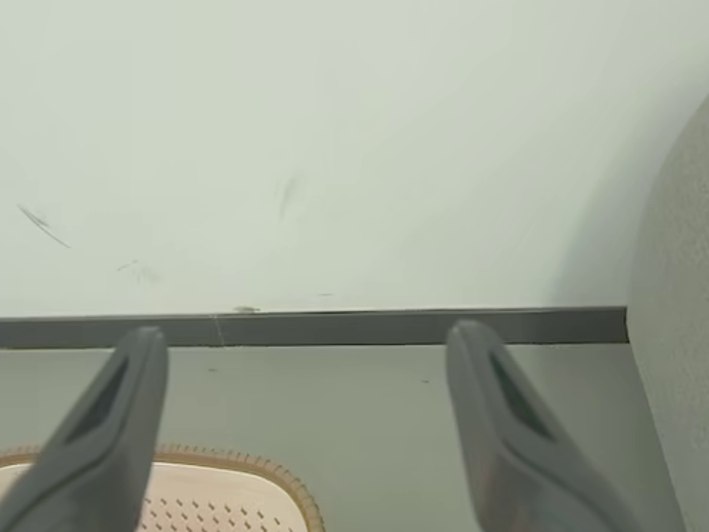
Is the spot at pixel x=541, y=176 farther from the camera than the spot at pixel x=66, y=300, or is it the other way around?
the spot at pixel x=66, y=300

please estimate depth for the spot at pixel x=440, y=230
64 cm

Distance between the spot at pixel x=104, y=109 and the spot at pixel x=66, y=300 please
25 cm

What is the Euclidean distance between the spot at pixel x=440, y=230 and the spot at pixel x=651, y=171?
17 cm

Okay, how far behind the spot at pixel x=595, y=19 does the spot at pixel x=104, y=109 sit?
8 cm

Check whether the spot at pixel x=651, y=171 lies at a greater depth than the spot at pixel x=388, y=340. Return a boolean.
false

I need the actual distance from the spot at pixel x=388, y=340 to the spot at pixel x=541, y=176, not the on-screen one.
23 cm

